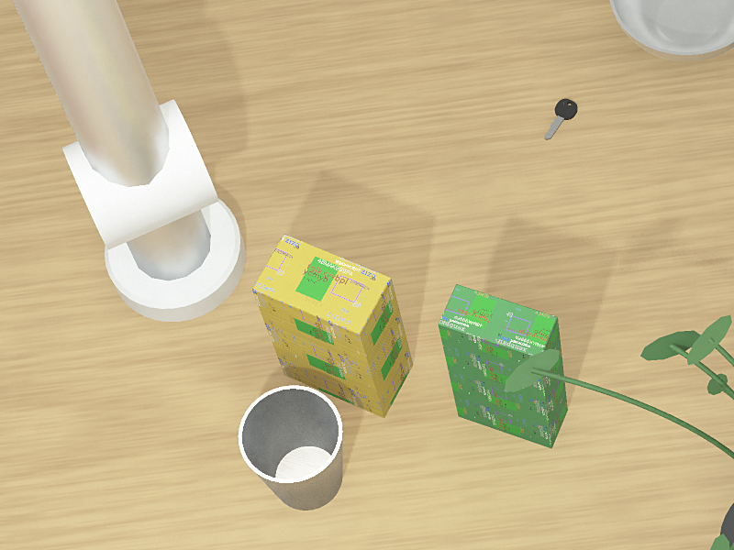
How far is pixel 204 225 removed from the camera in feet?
6.44

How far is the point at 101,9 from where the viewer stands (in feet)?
5.49

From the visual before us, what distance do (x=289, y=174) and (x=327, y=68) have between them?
11.7 centimetres

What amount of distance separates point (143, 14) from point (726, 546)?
879mm

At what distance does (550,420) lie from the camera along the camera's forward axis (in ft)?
6.08

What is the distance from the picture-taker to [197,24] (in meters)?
2.14

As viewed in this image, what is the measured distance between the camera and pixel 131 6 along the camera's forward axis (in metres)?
2.16

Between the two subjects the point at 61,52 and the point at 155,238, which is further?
the point at 155,238

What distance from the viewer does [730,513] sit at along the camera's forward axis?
1.75 metres

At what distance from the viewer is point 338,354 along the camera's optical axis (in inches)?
72.59

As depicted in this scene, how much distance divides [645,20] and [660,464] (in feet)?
1.44

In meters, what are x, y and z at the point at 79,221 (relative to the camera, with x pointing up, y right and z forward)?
(0.049, -0.264, 2.056)

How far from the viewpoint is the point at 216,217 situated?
2.00m

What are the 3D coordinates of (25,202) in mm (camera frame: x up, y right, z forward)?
(68, -316, 2073)

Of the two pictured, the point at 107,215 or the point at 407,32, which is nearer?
the point at 107,215

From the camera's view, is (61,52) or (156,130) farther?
(156,130)

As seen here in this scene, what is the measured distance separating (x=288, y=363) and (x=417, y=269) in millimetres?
154

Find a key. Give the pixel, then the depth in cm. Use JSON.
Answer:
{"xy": [561, 115], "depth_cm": 204.0}
